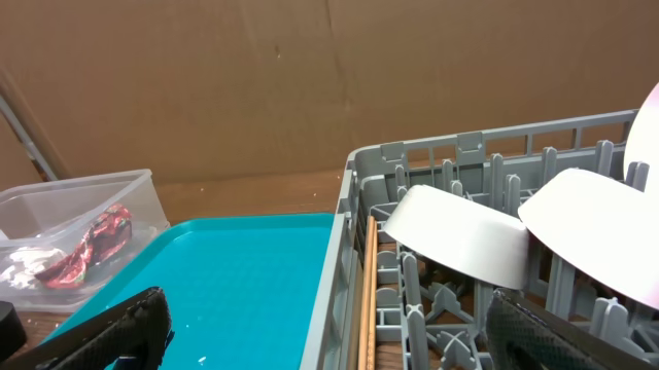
distance from camera to the teal tray at (234,267) (inches) = 16.8
the teal tray at (234,267) horizontal side vs hand = left
